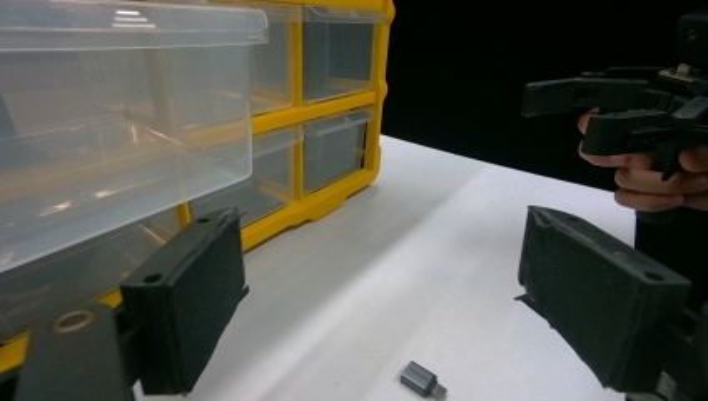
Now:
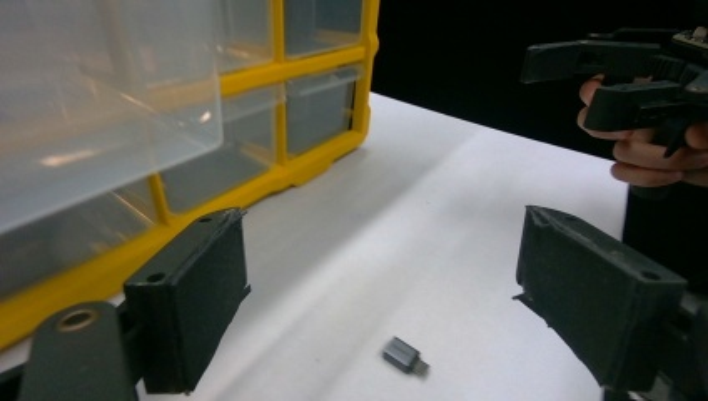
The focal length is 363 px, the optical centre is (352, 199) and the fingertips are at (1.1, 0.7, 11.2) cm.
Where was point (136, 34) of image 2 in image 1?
[183, 81]
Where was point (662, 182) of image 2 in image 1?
[664, 207]
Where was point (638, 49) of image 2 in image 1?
[628, 84]
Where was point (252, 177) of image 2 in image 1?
[271, 212]
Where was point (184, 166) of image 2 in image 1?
[211, 201]
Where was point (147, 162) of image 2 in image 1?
[179, 194]
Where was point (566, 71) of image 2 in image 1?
[564, 105]
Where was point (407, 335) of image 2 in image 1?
[424, 359]
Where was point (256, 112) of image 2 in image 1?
[276, 152]
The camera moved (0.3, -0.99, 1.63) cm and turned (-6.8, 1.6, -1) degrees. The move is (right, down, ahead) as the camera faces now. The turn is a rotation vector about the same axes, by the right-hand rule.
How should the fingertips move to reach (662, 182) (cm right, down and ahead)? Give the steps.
In image 1: (664, 207)
Lens distortion: small
With the camera's turn undone = (664, 207) rotated by (6.8, -1.6, 1) degrees = (648, 169)
Parallax in x = 648 - 662 = -14 px
Pixels from centre = 648 - 352 = 296 px
Depth = (focal length × move right - pixels from centre × move ahead) / parallax = (363 × 0.3 - 296 × 1.63) / (-14) = (108.9 - 482.48) / (-14) = -373.58 / (-14) = 26.7 cm
Right of the camera ≈ 23.1 cm
Down from the camera ≈ -1.3 cm
Offset = (right, down, depth) - fingertips = (23.1, -1.3, 26.7) - (1.1, 0.7, 11.2) = (22.0, -2.0, 15.5) cm
Between the fingers? no
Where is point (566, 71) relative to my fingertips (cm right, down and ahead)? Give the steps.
In image 1: (564, 105)
Lens distortion: small
With the camera's turn undone = (564, 105) rotated by (6.8, -1.6, 1) degrees = (560, 63)
Parallax in y = 63 - 71 = -8 px, too small to triangulate
Estimated depth ≈ 25.2 cm
Right of the camera ≈ 15.1 cm
Down from the camera ≈ -9.0 cm
Offset = (right, down, depth) - fingertips = (15.1, -9.0, 25.2) - (1.1, 0.7, 11.2) = (14.0, -9.7, 14.0) cm
Between the fingers? no
